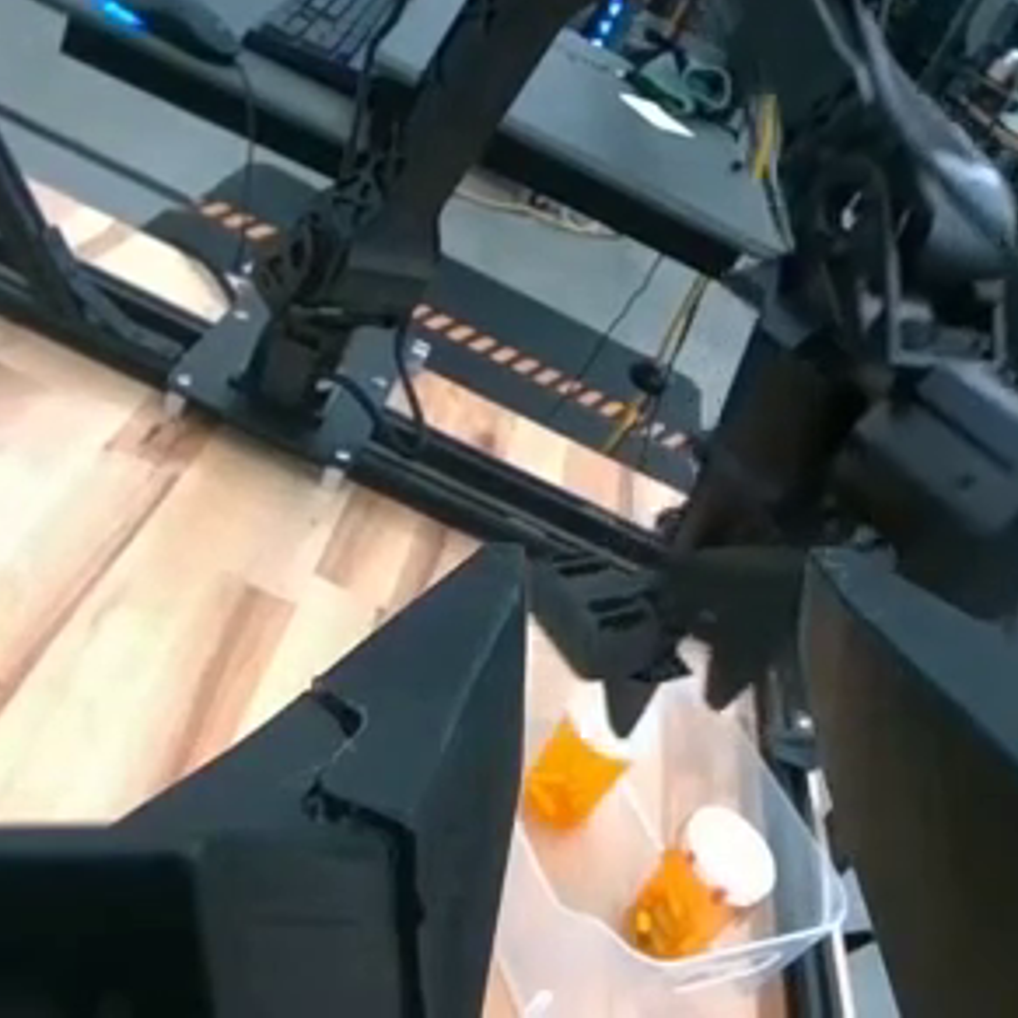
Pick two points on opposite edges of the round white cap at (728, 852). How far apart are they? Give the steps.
True size ≈ 4.6 cm
Endpoints: (691, 815), (768, 892)
Apparent size = √((768 - 691)² + (892 - 815)²) = 109 px
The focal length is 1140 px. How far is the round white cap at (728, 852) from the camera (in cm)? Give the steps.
Distance from the camera = focal length · true size / apparent size = 1140 · 4.6 / 109 = 48.1 cm
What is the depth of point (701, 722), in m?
0.693
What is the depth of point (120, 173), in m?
2.770
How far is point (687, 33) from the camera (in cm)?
153.8
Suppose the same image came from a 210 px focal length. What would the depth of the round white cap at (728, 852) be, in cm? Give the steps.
Distance from the camera = focal length · true size / apparent size = 210 · 4.6 / 109 = 8.9 cm
